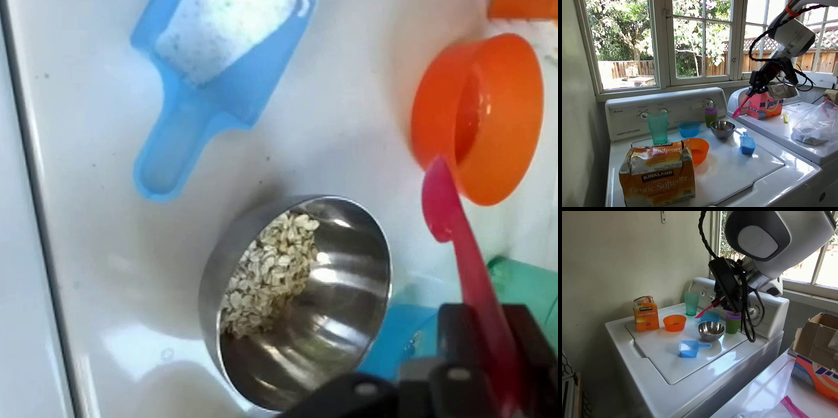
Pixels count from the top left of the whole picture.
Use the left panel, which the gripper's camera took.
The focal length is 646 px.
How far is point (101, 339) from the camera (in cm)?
33.3
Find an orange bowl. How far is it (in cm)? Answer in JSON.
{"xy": [506, 128], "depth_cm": 50.5}
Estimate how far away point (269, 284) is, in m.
0.369
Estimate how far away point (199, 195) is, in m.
0.348
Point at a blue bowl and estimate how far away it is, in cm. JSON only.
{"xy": [396, 337], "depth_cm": 48.2}
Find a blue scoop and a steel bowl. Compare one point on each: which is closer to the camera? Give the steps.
Blue scoop: pixel (182, 136), depth ~ 28.6 cm
Steel bowl: pixel (343, 311), depth ~ 39.9 cm
Comparison: 28.6 < 39.9
Closer to the camera: blue scoop
